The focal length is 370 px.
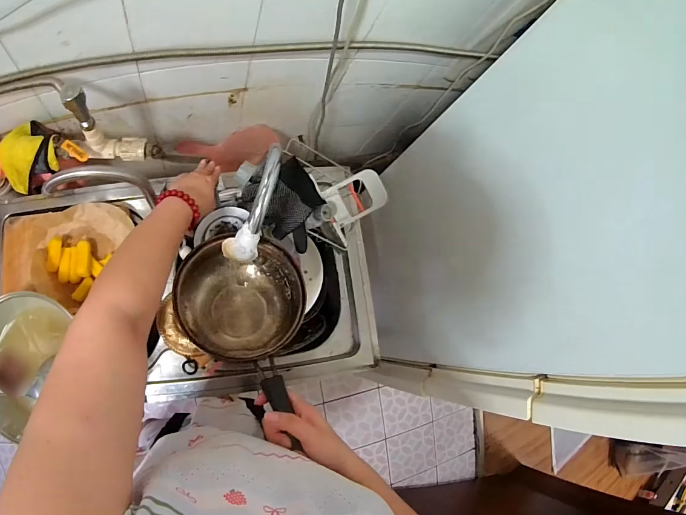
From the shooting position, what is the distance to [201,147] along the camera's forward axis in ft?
2.698

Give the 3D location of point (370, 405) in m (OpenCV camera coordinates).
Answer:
(0.130, 0.633, 1.515)

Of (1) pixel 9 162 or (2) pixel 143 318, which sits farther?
(1) pixel 9 162

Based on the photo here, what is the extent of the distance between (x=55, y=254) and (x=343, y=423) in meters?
1.297

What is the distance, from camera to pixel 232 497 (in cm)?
24.0

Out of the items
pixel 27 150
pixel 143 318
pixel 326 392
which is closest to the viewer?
pixel 143 318

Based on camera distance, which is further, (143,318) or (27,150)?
(27,150)

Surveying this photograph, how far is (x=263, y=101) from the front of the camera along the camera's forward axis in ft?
2.441

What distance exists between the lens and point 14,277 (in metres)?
0.499

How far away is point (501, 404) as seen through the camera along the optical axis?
0.557 m

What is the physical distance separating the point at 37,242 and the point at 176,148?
0.425 metres

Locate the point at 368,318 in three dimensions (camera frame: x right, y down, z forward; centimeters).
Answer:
(5.0, 12.0, 73.0)

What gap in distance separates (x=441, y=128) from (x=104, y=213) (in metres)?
0.676

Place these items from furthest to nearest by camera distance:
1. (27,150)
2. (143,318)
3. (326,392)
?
(326,392), (27,150), (143,318)

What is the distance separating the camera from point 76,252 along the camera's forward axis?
0.524 metres

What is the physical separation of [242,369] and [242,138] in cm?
51.6

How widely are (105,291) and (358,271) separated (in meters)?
0.510

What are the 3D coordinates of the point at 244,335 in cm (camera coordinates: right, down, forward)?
(-14.3, 11.5, 52.7)

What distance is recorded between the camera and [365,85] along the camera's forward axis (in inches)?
30.26

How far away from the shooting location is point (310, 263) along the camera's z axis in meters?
0.715

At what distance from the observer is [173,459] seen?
272 mm

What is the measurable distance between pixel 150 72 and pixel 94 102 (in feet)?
0.449

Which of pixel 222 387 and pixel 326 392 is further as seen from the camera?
pixel 326 392
